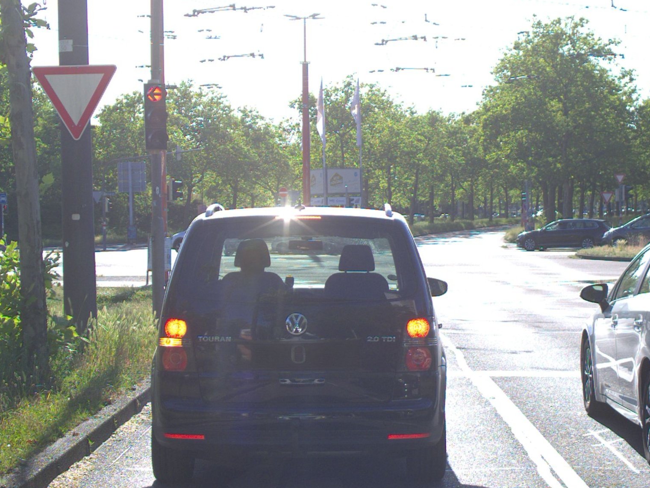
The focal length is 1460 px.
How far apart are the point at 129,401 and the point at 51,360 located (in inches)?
45.6

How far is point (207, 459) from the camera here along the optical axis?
8.36 meters

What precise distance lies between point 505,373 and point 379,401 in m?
7.46

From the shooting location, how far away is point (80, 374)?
1285cm

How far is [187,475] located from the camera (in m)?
8.47

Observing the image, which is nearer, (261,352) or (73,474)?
(261,352)

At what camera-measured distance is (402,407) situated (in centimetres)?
804

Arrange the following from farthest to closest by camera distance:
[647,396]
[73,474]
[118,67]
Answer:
[118,67] > [647,396] > [73,474]

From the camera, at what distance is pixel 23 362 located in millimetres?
11870

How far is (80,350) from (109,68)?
3.14m

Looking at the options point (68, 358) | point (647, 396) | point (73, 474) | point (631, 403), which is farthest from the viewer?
point (68, 358)

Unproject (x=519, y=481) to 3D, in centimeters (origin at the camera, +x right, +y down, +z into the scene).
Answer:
(117, 142, 879)

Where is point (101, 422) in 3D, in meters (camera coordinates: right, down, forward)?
(-1.59, 1.26, 10.46)

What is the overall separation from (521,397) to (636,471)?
3.92 meters

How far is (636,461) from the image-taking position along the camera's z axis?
372 inches

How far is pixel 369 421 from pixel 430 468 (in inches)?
26.6

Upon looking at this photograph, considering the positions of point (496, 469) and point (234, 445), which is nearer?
point (234, 445)

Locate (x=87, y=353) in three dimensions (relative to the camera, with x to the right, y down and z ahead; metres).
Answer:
(-2.05, 0.94, 12.69)

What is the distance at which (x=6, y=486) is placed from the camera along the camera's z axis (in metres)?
7.82

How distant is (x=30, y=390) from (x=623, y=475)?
5.06m

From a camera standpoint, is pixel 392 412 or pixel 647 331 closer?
pixel 392 412

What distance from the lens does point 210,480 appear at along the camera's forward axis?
8294mm

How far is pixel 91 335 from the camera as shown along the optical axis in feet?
42.1
